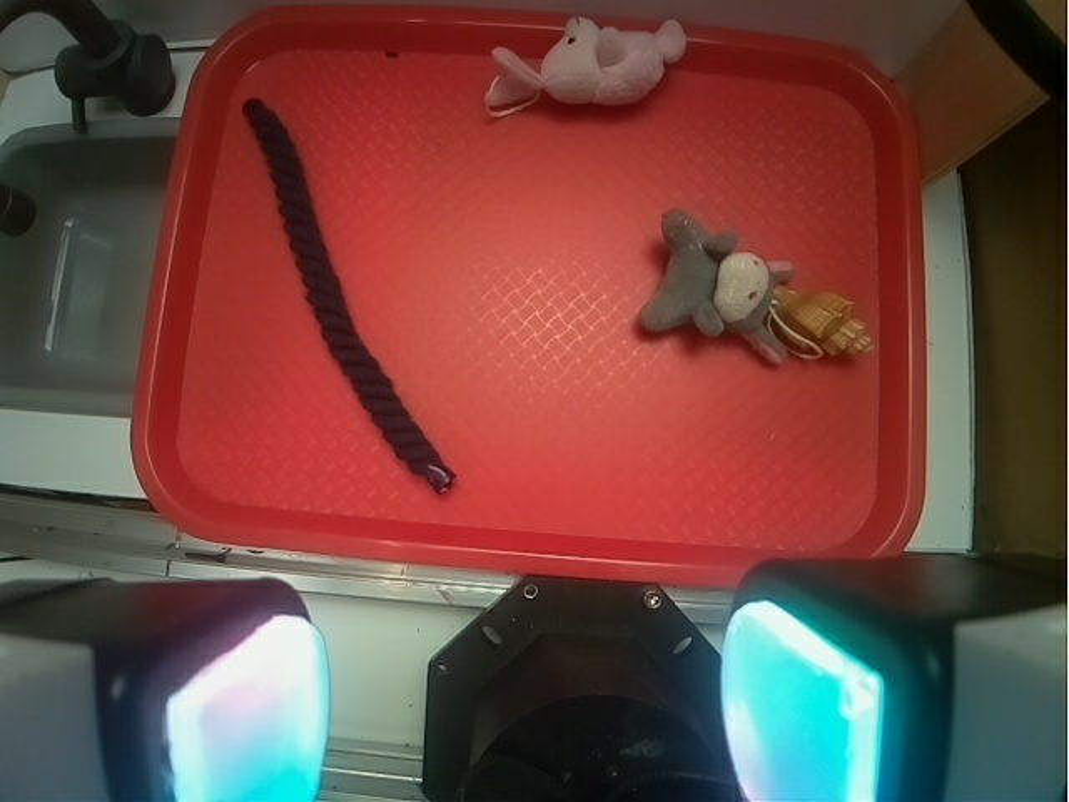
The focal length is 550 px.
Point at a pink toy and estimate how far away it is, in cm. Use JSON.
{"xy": [585, 64], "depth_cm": 27.9}
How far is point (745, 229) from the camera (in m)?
0.301
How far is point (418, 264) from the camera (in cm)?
30.2
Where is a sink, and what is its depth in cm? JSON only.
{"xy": [67, 269], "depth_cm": 32.0}
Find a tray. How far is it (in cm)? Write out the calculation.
Position in the image: (535, 535)
Endpoints: (156, 264), (924, 326)
Apparent span = sqrt((924 - 156)^2 + (326 - 264)^2) = 770 px
True span ≈ 41.8 cm
Depth = focal length * true span / apparent span = 550 * 41.8 / 770 = 29.9 cm
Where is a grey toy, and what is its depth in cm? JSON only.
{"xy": [710, 289], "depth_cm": 27.3}
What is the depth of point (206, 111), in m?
0.304
